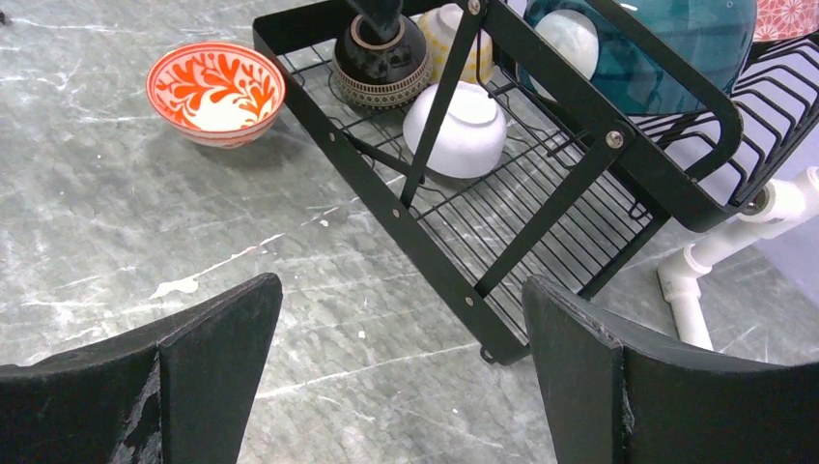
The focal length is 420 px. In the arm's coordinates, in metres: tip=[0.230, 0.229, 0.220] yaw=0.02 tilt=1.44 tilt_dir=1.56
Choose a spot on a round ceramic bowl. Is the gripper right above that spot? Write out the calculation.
Round ceramic bowl: at (214, 86)
Where the gripper would land: (346, 397)
Offset right in the image ≈ -0.160 m
Offset up in the image ≈ 0.279 m
Image right, in the arm's axes = (cos(yaw), sin(yaw)) = (cos(0.02), sin(0.02)) = (1.000, 0.020)
Image up, in the arm's axes = (-sin(yaw), cos(yaw)) = (-0.020, 1.000)
Move = offset right × image right + offset up × image up = -0.160 × (1.000, 0.020) + 0.279 × (-0.020, 1.000) = (-0.166, 0.276) m
Target = tip + move = (0.230, 0.229) + (-0.166, 0.276) = (0.064, 0.505) m
Length of the move = √((-0.166)² + 0.276²) = 0.322 m
Lined up (within 0.02 m)? 0.322 ≥ 0.02, so no
